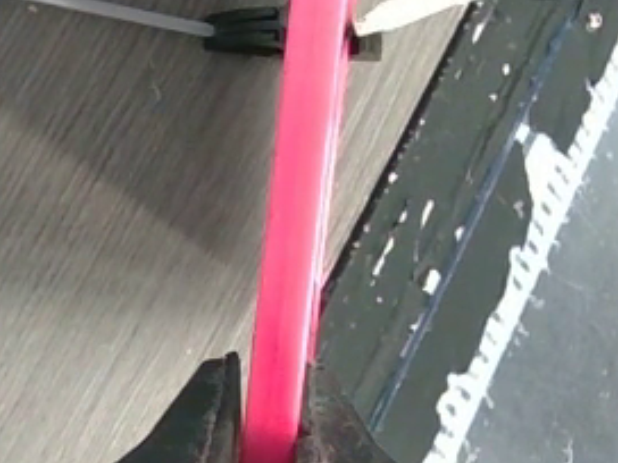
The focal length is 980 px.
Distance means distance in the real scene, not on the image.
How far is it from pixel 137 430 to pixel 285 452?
27.6cm

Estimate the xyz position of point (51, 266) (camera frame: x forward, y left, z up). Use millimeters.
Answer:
(336, 89, -12)

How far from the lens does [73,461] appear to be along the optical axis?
0.348 metres

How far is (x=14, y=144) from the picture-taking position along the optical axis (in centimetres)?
32.2

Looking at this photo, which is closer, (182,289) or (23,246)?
(23,246)

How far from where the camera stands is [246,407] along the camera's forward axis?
0.112 meters

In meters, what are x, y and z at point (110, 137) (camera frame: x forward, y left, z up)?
(0.347, 0.071, 0.033)

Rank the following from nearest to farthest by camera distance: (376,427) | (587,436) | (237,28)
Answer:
(237,28)
(376,427)
(587,436)

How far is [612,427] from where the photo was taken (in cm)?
60.1

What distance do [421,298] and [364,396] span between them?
56 mm

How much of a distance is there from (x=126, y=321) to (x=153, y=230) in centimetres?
3.5

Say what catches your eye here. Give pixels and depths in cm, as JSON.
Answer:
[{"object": "thin metal leg", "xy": [85, 3], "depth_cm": 33.2}]

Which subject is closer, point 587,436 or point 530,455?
point 530,455

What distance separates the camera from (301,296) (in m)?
0.107

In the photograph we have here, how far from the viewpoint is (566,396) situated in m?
0.563

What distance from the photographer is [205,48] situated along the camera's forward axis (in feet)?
1.212

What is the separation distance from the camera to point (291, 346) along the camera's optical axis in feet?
0.360

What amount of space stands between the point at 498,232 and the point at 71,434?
250 mm
